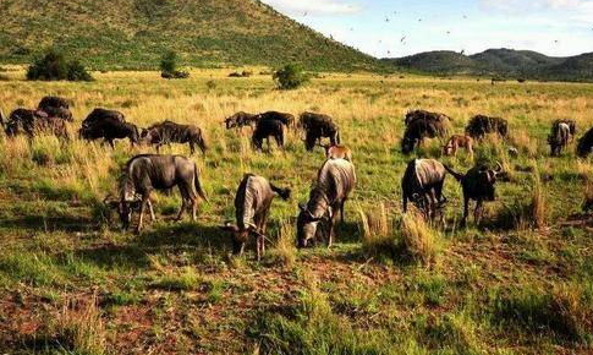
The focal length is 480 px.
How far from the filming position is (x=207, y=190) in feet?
41.1

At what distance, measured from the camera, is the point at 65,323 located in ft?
19.5

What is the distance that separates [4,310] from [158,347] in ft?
8.13

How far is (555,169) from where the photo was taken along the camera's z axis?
14.6 m

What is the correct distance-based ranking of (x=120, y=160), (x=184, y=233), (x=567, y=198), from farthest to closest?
(x=120, y=160)
(x=567, y=198)
(x=184, y=233)

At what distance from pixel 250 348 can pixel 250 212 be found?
2.97 meters

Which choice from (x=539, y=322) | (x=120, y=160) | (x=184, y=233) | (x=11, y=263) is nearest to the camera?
(x=539, y=322)

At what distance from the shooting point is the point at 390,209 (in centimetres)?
1113

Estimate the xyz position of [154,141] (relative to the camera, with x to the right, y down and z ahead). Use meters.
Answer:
(-4.85, -1.24, 16.95)

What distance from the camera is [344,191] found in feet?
31.9

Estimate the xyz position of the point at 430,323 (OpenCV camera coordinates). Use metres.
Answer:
(1.78, 1.93, 6.24)

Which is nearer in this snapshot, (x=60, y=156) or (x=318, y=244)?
(x=318, y=244)

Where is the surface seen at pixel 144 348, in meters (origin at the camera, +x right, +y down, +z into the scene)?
(-1.80, 2.04, 5.89)

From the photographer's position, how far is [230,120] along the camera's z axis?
21.0m

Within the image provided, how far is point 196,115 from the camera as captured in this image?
23283 mm

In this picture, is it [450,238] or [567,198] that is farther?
[567,198]

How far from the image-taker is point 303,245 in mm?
8610

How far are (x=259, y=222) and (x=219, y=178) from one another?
16.5ft

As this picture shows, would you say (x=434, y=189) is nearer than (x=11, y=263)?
No

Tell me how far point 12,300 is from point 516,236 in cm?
855

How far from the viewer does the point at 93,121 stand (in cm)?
1817

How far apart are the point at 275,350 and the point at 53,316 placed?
119 inches

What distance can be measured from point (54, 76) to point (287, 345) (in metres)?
50.2
